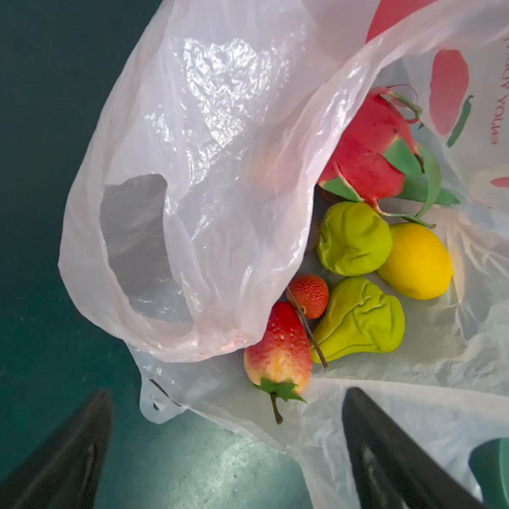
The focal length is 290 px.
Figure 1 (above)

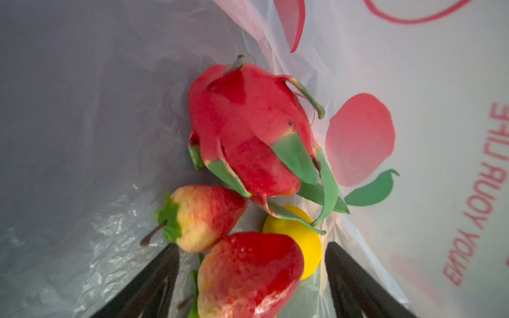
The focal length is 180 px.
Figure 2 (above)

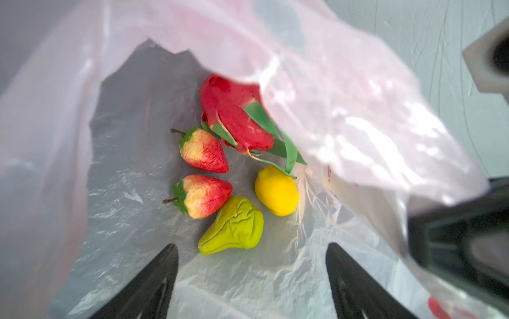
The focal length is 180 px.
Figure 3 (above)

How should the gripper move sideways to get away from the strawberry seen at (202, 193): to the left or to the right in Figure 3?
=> Right
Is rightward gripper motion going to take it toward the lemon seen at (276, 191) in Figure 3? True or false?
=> True
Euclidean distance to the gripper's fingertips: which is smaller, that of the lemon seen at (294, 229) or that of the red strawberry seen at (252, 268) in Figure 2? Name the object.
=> The red strawberry
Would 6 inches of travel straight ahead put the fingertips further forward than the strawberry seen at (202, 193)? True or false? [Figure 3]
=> True
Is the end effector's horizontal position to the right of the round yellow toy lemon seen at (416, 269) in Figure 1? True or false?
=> False
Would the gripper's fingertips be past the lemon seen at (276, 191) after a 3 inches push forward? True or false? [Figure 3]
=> False
